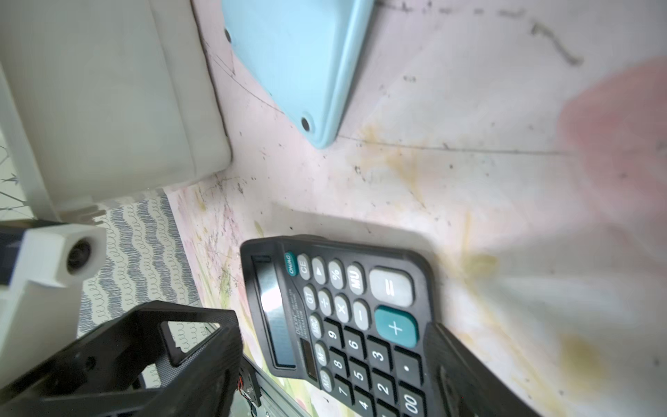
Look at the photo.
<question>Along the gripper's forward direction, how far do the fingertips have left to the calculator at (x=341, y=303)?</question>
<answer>That'd be 40 millimetres.</answer>
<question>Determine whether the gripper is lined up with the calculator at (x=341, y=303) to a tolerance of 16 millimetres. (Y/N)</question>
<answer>N.</answer>
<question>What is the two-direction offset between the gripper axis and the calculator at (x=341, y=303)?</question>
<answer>Go 6 millimetres right and 27 millimetres down.</answer>
